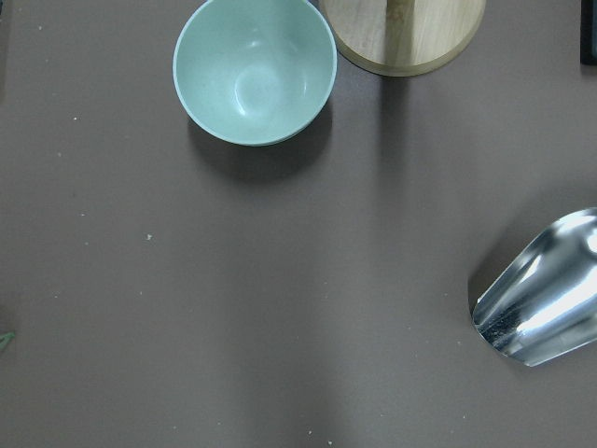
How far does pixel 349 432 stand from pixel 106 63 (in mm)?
413

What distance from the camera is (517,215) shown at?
1.241 feet

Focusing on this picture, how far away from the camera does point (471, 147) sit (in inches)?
15.19

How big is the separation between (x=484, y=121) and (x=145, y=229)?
12.83 inches

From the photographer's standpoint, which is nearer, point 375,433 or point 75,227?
point 375,433

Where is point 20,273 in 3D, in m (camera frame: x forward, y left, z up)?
(0.412, 0.268, -0.048)

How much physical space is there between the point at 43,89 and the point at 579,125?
0.503m

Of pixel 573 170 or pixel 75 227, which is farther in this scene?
pixel 75 227

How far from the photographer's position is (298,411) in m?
0.382

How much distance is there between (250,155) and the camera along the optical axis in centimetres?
40.2

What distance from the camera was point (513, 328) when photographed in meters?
0.360

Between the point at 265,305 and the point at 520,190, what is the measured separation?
0.813 feet

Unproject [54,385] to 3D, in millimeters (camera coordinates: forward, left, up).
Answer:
(402, 229, -153)

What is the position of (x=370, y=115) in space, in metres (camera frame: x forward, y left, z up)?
(0.395, -0.065, 0.098)

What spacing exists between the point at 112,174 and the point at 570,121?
0.421 meters

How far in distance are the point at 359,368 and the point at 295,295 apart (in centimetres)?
8.5

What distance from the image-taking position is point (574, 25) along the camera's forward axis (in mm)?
386

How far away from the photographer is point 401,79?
1.297ft

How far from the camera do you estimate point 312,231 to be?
392mm

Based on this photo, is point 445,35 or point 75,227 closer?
point 445,35

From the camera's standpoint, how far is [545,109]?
38.3cm
